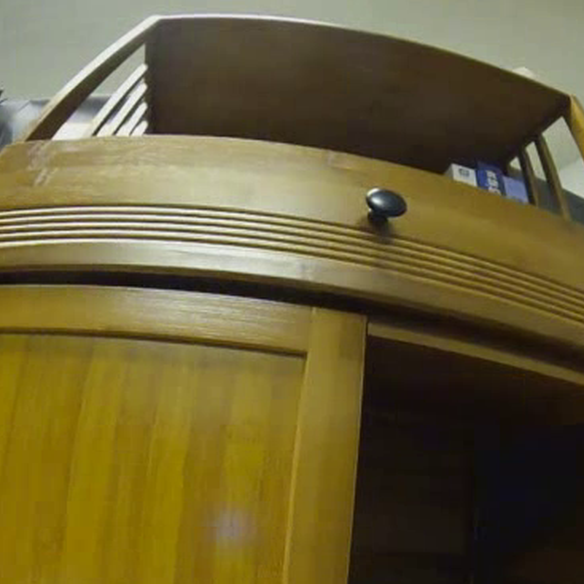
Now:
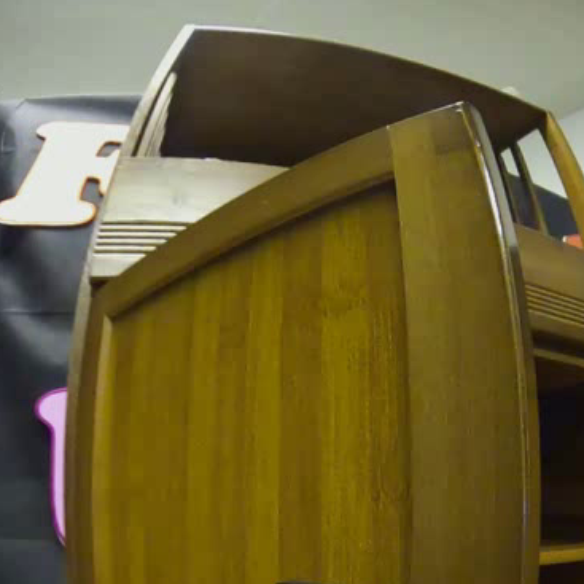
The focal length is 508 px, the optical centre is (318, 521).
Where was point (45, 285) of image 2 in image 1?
hidden
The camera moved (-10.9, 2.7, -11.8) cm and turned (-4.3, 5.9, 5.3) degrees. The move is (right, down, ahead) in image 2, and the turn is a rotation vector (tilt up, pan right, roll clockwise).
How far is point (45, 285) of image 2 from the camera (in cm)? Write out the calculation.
Match in image 1: hidden, so can't triangulate
Estimated depth ~ 59.2 cm
